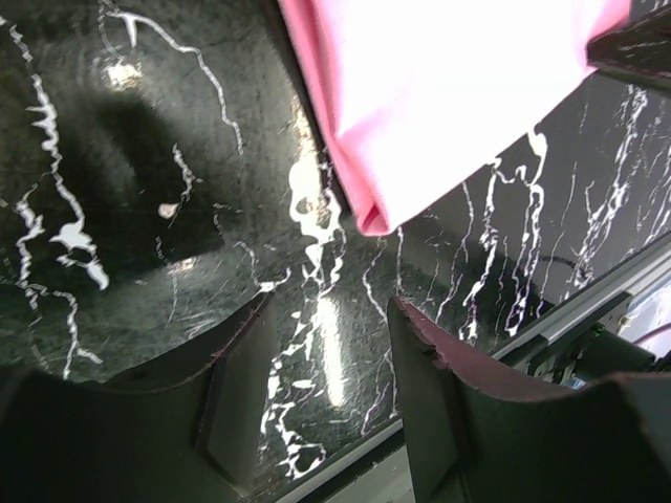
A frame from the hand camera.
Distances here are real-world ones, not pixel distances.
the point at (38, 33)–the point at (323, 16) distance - 3.4 inches
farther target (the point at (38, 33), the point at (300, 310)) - the point at (300, 310)
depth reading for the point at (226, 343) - 3.8 inches
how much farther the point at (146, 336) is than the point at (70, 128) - 1.6 inches
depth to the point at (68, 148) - 4.9 inches
